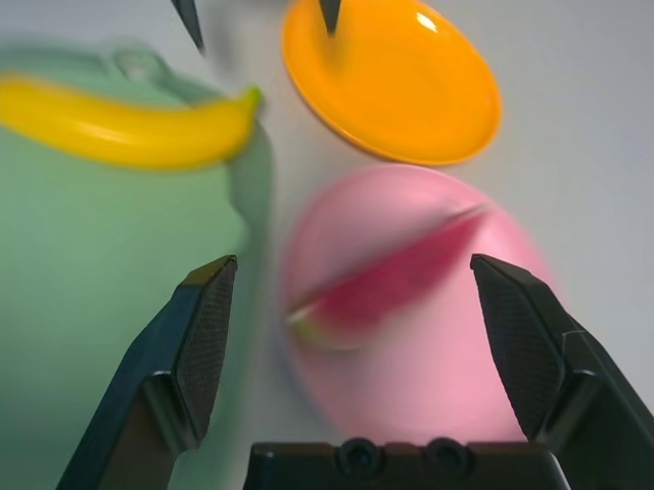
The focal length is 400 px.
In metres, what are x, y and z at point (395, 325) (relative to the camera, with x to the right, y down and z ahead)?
(0.046, 0.049, 0.247)

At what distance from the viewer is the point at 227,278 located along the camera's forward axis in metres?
0.12

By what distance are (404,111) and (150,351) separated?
0.969ft

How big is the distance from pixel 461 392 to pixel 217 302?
0.19 meters

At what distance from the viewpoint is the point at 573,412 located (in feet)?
0.26

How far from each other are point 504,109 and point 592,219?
0.12 metres

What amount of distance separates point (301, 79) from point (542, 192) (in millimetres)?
218

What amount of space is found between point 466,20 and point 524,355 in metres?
0.40

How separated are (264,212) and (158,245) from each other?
6.6 centimetres

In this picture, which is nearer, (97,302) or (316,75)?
(97,302)

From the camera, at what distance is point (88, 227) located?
0.22 m

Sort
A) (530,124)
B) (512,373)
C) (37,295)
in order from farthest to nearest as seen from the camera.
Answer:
(530,124), (37,295), (512,373)

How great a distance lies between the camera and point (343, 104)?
1.010 ft

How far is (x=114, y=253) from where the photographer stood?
218mm

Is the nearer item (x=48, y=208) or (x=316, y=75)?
(x=48, y=208)

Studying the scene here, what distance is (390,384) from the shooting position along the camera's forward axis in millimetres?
229

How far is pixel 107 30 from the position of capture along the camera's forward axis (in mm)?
274

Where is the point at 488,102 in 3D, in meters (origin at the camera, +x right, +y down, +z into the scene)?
(0.143, -0.122, 0.341)

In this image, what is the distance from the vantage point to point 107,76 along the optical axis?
0.865 ft

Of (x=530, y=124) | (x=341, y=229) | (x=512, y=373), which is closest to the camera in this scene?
(x=512, y=373)

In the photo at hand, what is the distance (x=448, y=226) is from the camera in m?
0.29

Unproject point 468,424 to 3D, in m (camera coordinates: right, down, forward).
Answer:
(0.085, 0.104, 0.231)

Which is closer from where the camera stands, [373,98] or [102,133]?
[102,133]
